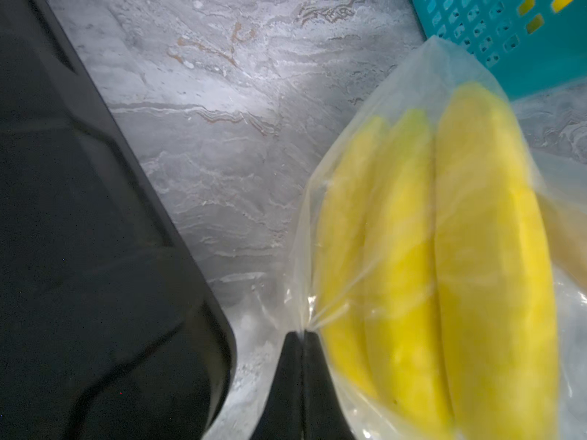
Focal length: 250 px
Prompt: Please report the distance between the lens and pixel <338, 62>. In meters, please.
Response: 0.174 m

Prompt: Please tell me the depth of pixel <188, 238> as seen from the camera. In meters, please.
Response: 0.137 m

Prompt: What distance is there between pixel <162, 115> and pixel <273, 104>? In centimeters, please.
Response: 6.5 cm

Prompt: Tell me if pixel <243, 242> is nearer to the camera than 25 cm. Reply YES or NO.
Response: YES

